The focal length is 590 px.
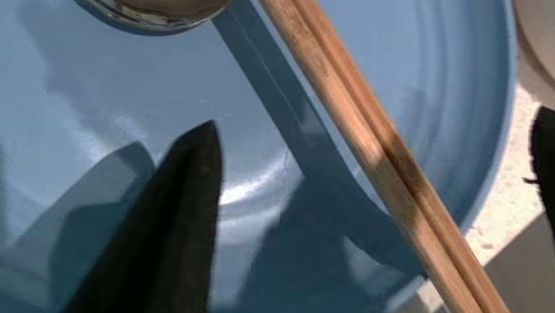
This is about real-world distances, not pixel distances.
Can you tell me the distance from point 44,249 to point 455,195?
11.8 centimetres

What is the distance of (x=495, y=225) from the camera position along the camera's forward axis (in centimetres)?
20.6

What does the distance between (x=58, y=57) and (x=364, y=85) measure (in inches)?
3.40

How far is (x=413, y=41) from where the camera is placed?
0.665 ft

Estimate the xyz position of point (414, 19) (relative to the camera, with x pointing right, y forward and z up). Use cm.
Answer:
(4.8, 20.4, 4.8)

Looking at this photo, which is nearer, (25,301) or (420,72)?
(25,301)

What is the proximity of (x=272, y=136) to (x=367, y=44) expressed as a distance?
47mm

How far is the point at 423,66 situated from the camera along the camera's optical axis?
0.660 ft

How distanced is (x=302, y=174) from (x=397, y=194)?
39 mm

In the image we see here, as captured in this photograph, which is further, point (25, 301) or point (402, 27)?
point (402, 27)

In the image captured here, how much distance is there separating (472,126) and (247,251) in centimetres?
8.3

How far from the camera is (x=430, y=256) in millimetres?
156

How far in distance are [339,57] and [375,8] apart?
53 mm

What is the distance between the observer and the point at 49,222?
161mm

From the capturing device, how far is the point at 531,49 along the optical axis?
0.741 feet

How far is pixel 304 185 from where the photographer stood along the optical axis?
18.5 centimetres

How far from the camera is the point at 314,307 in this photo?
0.556ft

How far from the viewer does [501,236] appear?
206 mm

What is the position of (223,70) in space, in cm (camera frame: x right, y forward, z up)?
(-1.6, 18.7, 2.6)

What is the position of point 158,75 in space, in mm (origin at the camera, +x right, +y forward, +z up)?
(-35, 181, 24)
